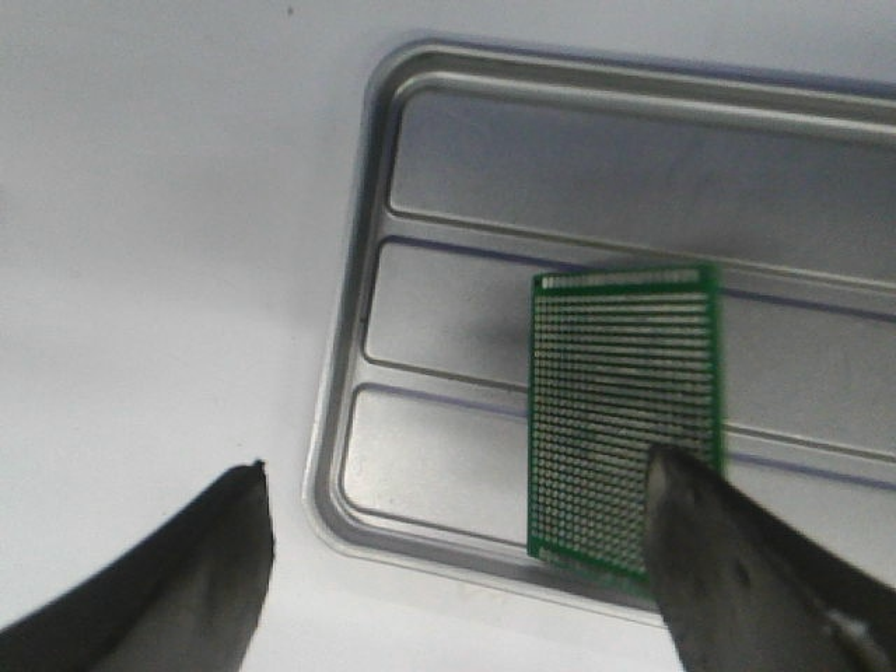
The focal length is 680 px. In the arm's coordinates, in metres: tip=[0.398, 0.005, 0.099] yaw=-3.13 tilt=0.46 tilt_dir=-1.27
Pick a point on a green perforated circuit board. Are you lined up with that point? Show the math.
Green perforated circuit board: pixel (616, 406)
Going straight down, the gripper lands at: (491, 455)
Offset right in the picture ≈ 0.034 m
Offset up in the picture ≈ 0.013 m
Picture right, in the arm's axes = (cos(yaw), sin(yaw)) = (cos(-3.13), sin(-3.13)) = (-1.000, -0.012)
Picture up, in the arm's axes = (-sin(yaw), cos(yaw)) = (0.012, -1.000)
Move = offset right × picture right + offset up × picture up = 0.034 × (-1.000, -0.012) + 0.013 × (0.012, -1.000) = (-0.034, -0.013) m
Target = tip + move = (0.398, 0.005) + (-0.034, -0.013) = (0.364, -0.008) m
Distance to move = √((-0.034)² + (-0.013)²) = 0.036 m
Lined up (within 0.02 m)? 0.036 ≥ 0.02, so no
